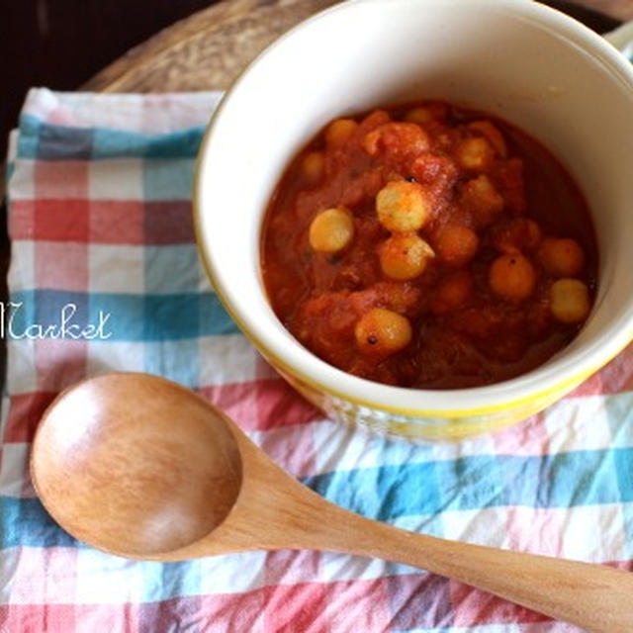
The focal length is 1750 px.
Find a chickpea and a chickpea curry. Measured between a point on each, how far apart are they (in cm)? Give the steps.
Chickpea: at (382, 332), depth ≈ 36.4 cm
Chickpea curry: at (427, 247), depth ≈ 37.0 cm
Difference in the image plane ≈ 2.0 cm
Depth difference = 37.0 - 36.4 = 0.6 cm
Straight-line distance = √(difference in the image plane² + depth difference²) = √(2.0² + 0.6²) = 2.1 cm
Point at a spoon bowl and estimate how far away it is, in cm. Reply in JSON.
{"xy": [135, 465], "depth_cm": 39.5}
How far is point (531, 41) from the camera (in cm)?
38.2
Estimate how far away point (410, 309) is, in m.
0.372
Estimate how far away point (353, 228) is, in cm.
37.7
